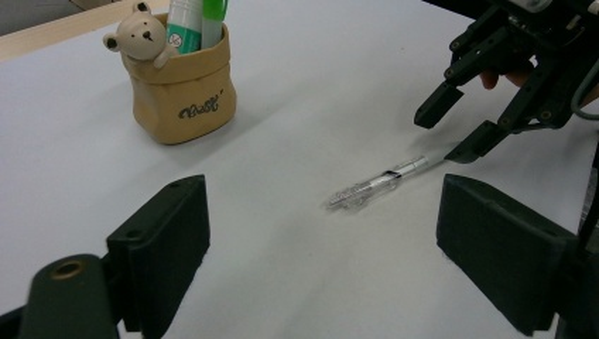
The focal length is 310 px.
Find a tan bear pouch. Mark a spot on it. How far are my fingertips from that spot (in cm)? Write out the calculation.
Where the fingertips would meet: at (325, 190), depth ≈ 11.4 cm
Tan bear pouch: at (184, 92), depth ≈ 22.0 cm
Forward = object depth - fingertip depth = 22.0 - 11.4 = 10.6 cm
Right of the fingertips ≈ -9.2 cm
Down from the fingertips ≈ -6.3 cm
Distance = √(forward² + right² + down²) = √(10.6² + (-9.2)² + (-6.3)²) = 15.4 cm
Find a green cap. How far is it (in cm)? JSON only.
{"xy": [216, 16], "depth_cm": 20.9}
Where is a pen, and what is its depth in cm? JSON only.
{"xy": [352, 198], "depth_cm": 23.1}
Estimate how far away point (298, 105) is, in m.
0.300
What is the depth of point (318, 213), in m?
0.225
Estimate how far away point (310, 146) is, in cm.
26.7
